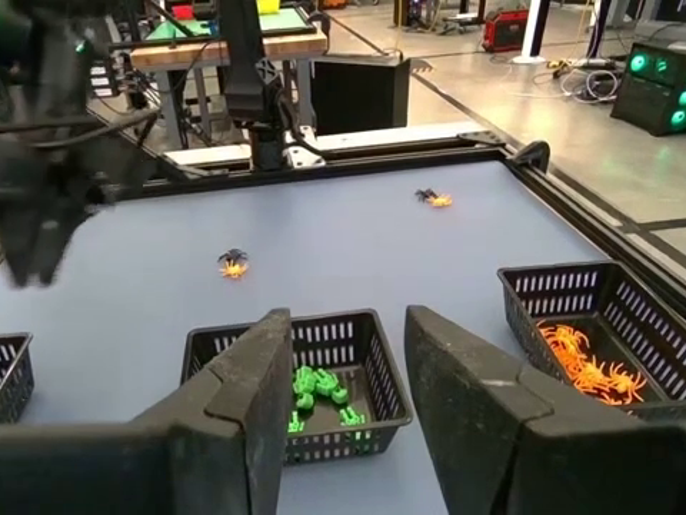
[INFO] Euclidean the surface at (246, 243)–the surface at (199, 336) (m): 0.226
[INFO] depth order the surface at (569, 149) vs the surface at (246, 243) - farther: surface at (569, 149)
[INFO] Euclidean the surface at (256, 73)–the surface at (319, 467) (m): 0.496
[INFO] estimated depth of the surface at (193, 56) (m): 1.804
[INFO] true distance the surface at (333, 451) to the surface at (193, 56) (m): 1.849
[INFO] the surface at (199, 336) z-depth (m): 0.364
